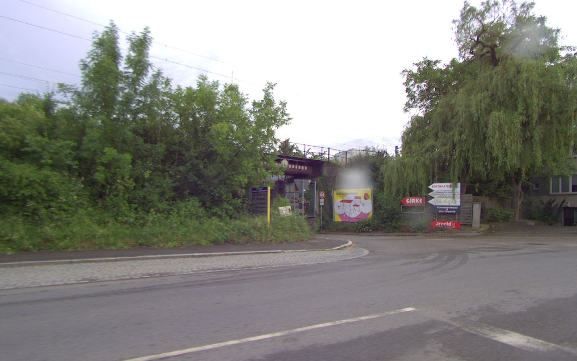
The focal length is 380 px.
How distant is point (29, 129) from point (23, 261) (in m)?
5.48

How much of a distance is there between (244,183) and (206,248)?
6163 millimetres

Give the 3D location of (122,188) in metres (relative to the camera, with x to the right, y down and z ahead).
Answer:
(-5.93, 0.28, 13.30)

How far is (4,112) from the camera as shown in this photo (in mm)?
13548

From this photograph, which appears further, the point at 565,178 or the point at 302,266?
the point at 565,178

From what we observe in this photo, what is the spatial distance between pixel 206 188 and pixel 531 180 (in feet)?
121

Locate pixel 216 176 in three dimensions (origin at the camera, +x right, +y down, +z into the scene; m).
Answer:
(-2.88, -0.14, 15.08)

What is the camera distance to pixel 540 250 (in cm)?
1239

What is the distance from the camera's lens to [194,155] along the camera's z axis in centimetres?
1512

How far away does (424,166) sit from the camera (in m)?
26.1

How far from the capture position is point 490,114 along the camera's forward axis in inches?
882

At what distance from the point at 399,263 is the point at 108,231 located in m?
8.52

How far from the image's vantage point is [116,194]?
12816 mm

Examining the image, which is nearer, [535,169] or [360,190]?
[360,190]

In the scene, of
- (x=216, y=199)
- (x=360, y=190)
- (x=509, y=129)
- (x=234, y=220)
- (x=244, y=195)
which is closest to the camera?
(x=234, y=220)

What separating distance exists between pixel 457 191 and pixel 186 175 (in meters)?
18.0

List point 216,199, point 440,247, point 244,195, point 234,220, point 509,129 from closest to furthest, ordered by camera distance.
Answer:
1. point 440,247
2. point 234,220
3. point 216,199
4. point 244,195
5. point 509,129

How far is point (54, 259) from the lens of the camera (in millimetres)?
8604

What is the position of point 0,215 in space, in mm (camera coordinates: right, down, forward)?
(-8252, 971, 10514)

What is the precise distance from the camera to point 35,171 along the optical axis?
1077cm

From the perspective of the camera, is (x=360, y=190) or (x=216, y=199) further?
(x=360, y=190)

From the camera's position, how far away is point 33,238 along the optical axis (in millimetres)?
10221

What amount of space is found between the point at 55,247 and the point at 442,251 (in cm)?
1099
